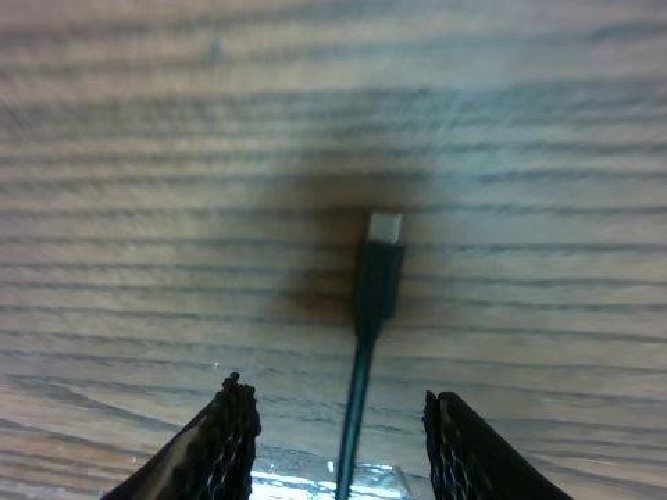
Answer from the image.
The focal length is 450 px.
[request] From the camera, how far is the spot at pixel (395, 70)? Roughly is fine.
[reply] I'd estimate 12 cm.
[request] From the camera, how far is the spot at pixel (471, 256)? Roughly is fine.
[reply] I'd estimate 12 cm.
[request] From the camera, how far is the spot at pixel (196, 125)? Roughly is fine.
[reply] I'd estimate 13 cm.
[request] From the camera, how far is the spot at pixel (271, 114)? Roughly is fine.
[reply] I'd estimate 12 cm.
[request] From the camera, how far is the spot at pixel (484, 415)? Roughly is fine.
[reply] I'd estimate 13 cm.
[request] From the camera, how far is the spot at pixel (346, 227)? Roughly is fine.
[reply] I'd estimate 13 cm.
